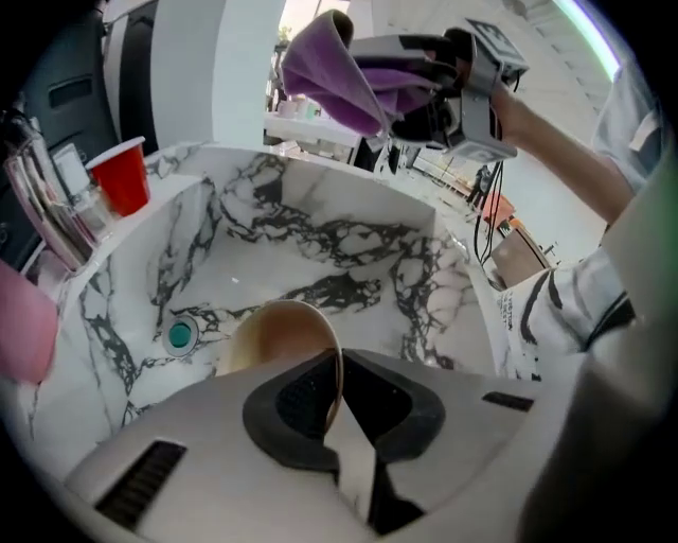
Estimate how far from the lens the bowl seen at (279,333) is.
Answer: 12.6cm.
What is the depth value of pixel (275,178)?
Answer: 17.9cm.
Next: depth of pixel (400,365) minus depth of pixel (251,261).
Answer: -17.5cm.
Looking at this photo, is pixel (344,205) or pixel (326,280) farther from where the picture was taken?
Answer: Pixel (326,280).
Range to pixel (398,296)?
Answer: 20.4cm.
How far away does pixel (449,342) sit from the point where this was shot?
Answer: 10.0cm.
